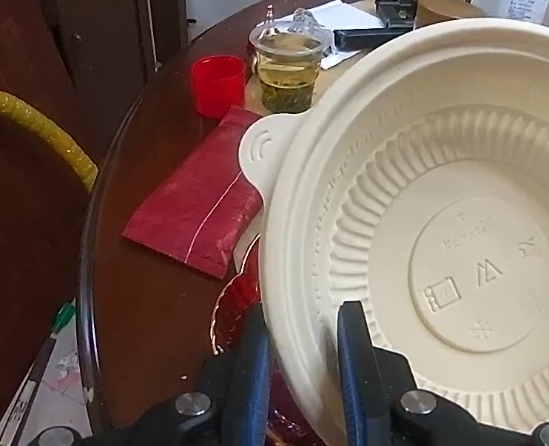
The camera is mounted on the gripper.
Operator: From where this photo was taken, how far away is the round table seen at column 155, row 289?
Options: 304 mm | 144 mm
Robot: 304 mm
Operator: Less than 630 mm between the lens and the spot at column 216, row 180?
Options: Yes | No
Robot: Yes
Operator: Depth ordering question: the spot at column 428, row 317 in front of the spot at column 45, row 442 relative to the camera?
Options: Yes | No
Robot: No
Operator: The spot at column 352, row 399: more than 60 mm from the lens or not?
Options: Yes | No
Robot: Yes
